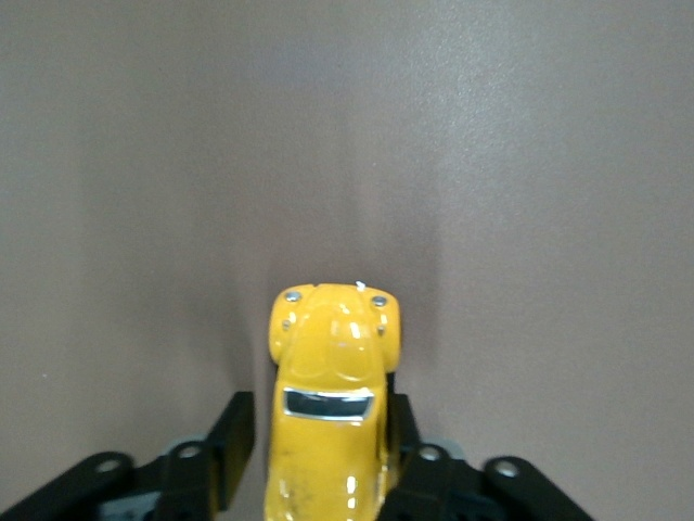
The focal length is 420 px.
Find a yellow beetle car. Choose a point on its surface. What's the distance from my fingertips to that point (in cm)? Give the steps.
Where the fingertips would meet: at (322, 415), depth ≈ 16.4 cm
Yellow beetle car: at (333, 331), depth ≈ 13.4 cm
Forward = object depth − fingertip depth = 13.4 − 16.4 = -3.0 cm
Right of the fingertips ≈ 0.6 cm
Down from the fingertips ≈ -3.8 cm
Total distance = √(forward² + right² + down²) = √((-3.0)² + 0.6² + (-3.8)²) = 4.9 cm
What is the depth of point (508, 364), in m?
0.160
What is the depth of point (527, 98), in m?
0.157
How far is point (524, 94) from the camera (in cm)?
15.7
